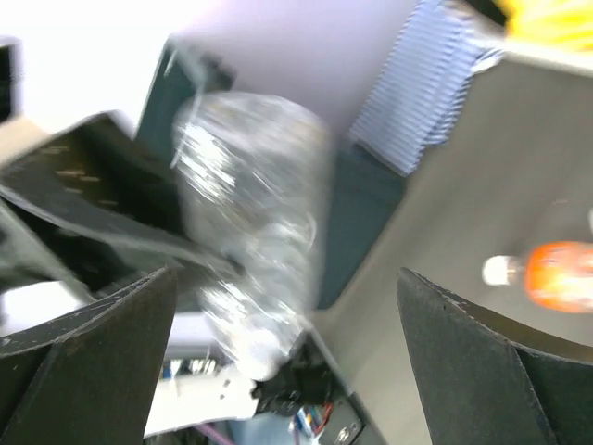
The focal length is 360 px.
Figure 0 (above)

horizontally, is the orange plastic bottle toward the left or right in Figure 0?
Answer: right
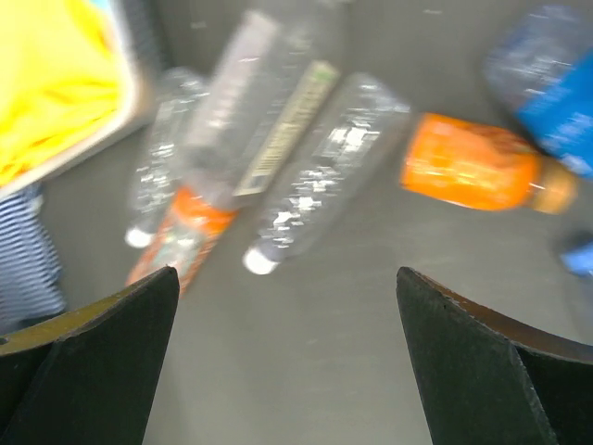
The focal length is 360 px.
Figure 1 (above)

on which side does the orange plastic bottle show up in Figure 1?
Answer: right
